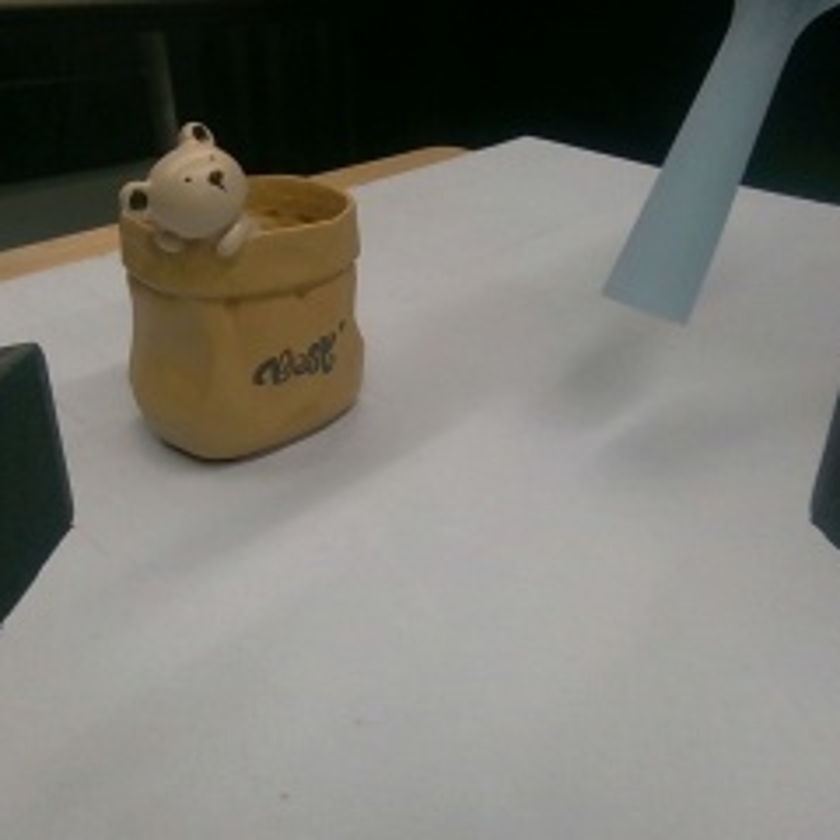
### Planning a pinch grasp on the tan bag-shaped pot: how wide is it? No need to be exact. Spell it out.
seven centimetres

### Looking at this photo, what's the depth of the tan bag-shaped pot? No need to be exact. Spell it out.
twenty-four centimetres

